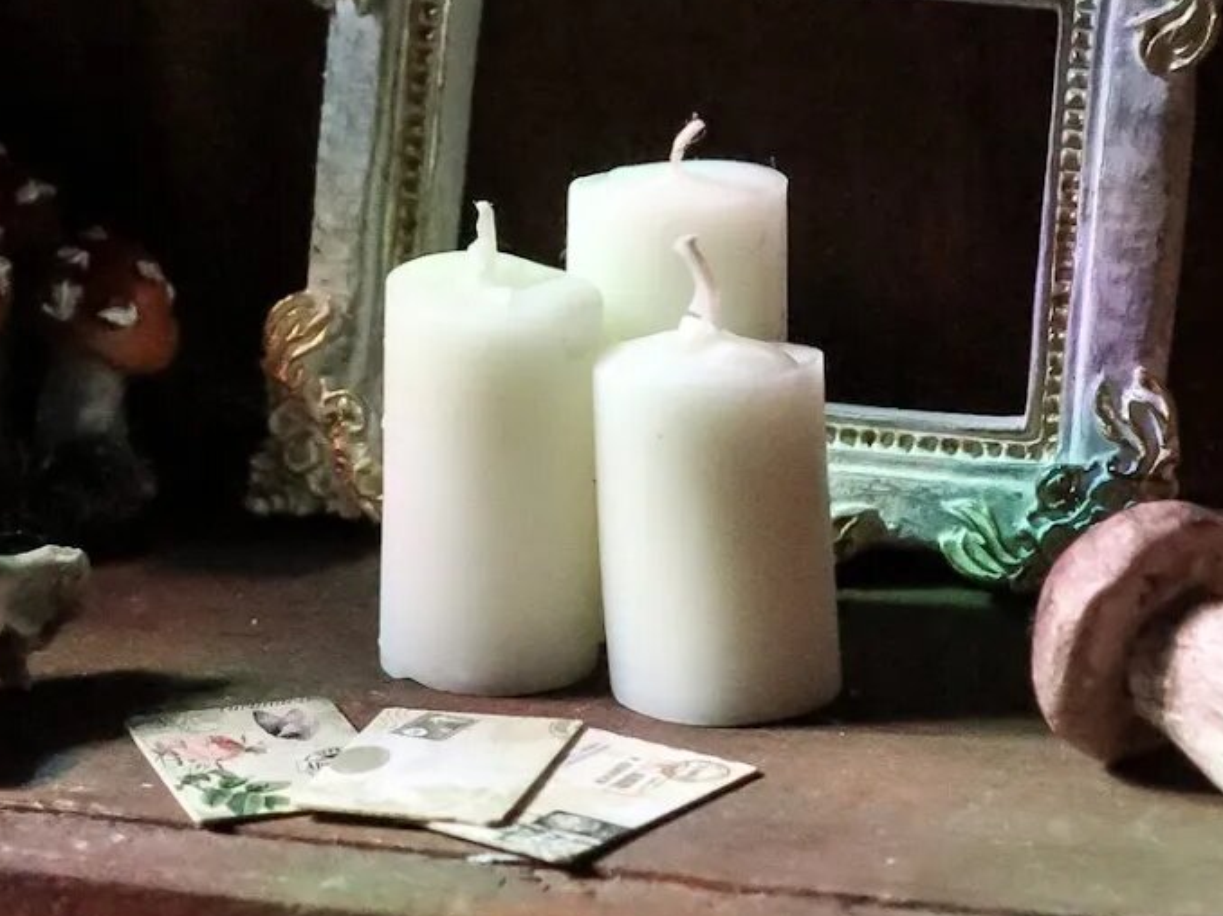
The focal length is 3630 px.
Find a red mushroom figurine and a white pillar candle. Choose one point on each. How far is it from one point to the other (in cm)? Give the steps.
Red mushroom figurine: at (1213, 669), depth ≈ 76.4 cm
White pillar candle: at (489, 471), depth ≈ 82.2 cm
Offset across the image ≈ 15.9 cm
Depth offset = 82.2 - 76.4 = 5.8 cm
Straight-line distance = √(offset across the image² + depth offset²) = √(15.9² + 5.8²) = 16.9 cm
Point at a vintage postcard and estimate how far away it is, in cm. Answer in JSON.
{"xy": [605, 796], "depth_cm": 78.0}
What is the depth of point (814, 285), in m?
0.92
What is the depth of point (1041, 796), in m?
0.78
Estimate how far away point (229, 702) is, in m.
0.83
